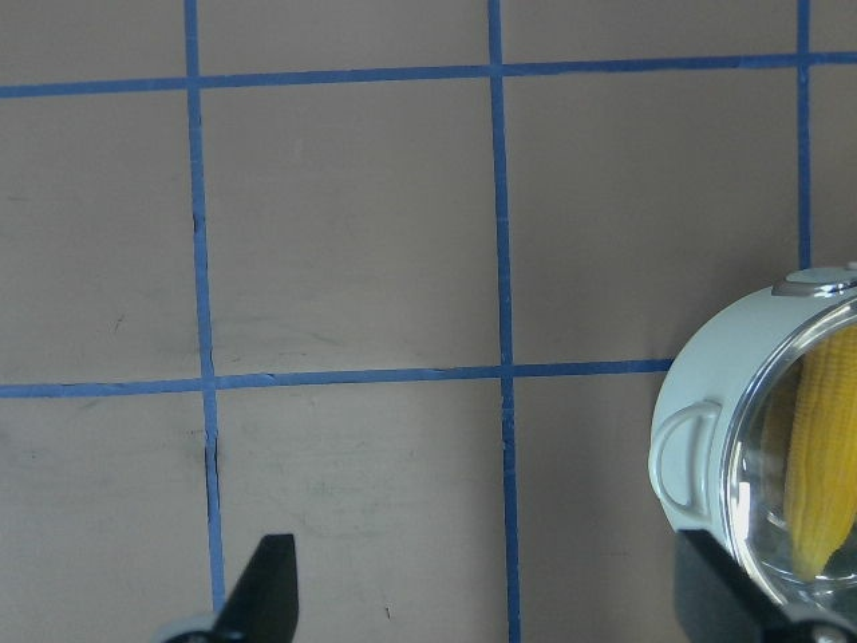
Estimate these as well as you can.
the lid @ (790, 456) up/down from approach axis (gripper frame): 7cm down
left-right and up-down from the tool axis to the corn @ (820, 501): 25cm to the right, 9cm down
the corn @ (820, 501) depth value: 42cm
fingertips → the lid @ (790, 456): 37cm
